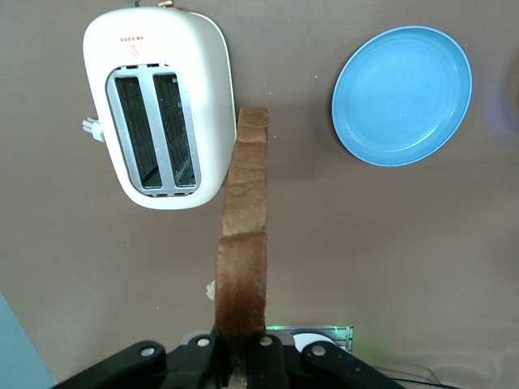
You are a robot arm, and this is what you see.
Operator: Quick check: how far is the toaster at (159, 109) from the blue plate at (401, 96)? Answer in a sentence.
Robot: In the real scene, the toaster at (159, 109) and the blue plate at (401, 96) are separated by 351 mm, point to point.
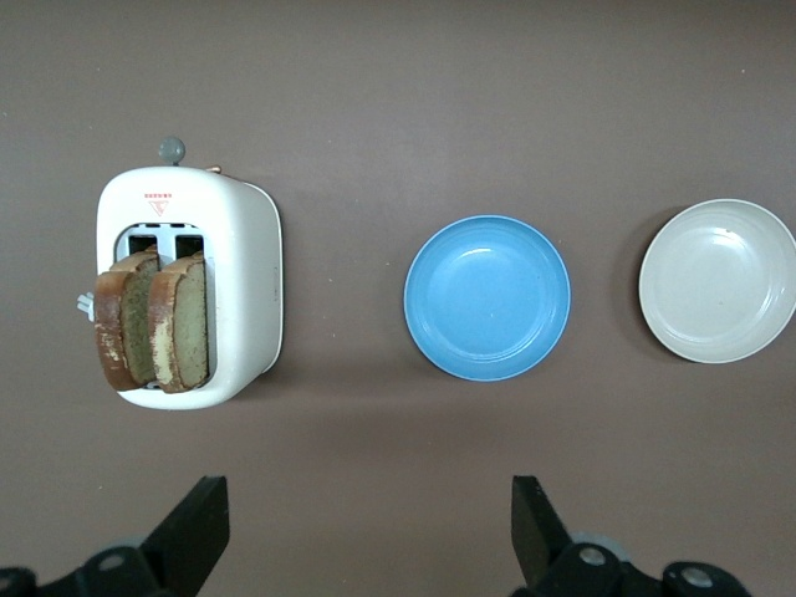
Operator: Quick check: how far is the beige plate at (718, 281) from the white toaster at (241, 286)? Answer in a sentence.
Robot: In the real scene, the beige plate at (718, 281) and the white toaster at (241, 286) are separated by 560 mm, point to point.
